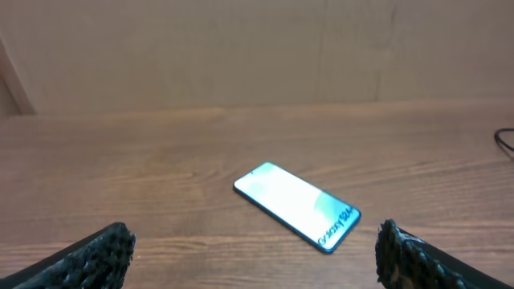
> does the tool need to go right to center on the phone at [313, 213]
Yep.
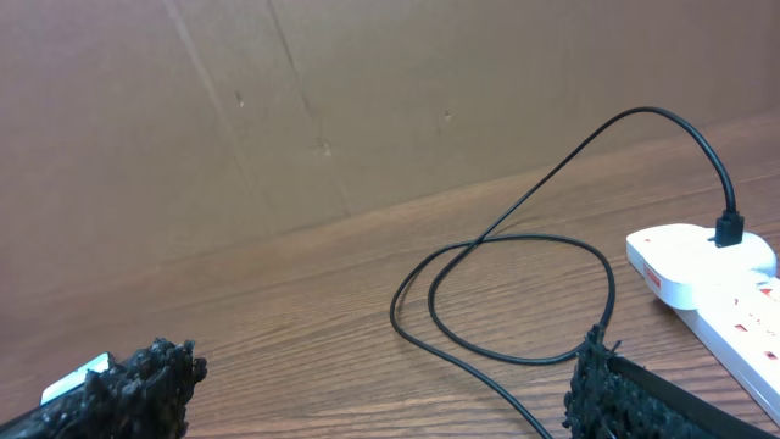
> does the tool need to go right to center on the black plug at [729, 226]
Yep.
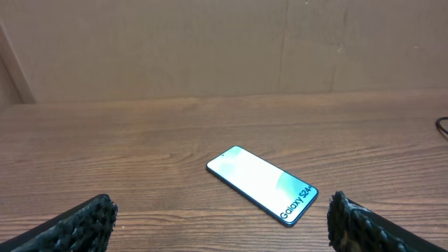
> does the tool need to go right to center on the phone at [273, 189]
Yep.
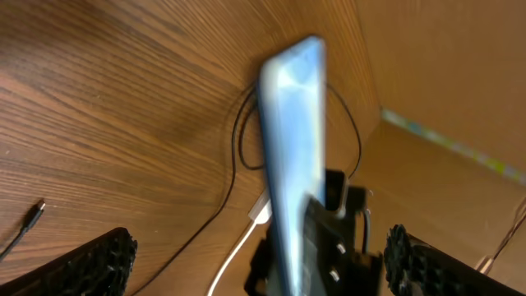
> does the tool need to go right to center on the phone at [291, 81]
Yep.
